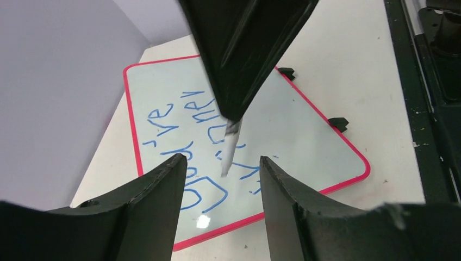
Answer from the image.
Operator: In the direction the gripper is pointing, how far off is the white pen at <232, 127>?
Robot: 2.0 cm
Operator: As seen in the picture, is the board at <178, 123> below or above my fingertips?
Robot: above
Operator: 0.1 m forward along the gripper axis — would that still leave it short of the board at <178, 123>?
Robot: yep
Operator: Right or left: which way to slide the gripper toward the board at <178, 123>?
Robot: left
